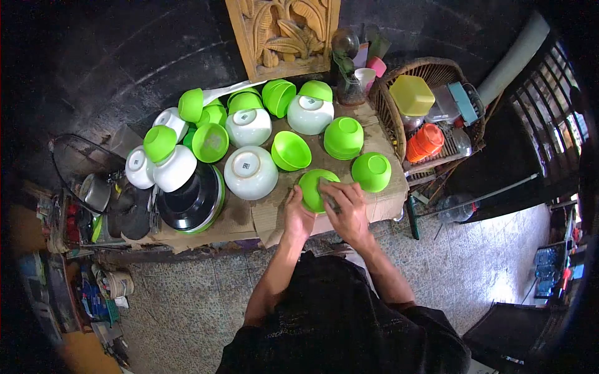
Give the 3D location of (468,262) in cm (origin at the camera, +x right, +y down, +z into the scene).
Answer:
(176.0, 81.5, 131.2)

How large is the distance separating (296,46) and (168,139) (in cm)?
42.3

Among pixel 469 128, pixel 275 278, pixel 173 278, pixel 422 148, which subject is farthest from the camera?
pixel 173 278

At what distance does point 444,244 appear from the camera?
1.360 metres

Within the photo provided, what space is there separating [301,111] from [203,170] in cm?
33.5

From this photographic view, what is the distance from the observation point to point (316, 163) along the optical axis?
53.1cm

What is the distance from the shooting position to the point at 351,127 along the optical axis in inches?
18.38

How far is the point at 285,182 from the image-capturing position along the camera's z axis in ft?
1.680

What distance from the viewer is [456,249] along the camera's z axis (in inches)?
53.41

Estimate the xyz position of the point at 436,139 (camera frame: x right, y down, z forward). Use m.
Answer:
(0.426, -0.146, 0.482)

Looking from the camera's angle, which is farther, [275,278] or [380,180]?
[380,180]

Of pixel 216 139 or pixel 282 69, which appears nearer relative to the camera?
pixel 282 69

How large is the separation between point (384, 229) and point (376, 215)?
1007mm

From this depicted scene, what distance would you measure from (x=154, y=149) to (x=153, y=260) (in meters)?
1.512

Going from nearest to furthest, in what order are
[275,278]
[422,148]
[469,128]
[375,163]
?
[275,278]
[375,163]
[422,148]
[469,128]

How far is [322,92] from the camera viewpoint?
52.0cm

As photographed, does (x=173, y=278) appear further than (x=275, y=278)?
Yes

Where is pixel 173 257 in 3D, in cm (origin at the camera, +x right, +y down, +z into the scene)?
(-110.1, 62.2, 129.3)

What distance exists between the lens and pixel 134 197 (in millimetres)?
443

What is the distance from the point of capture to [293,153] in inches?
20.53

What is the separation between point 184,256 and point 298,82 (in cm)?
153.9

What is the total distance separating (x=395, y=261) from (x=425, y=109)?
1.257m

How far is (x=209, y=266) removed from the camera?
51.85 inches
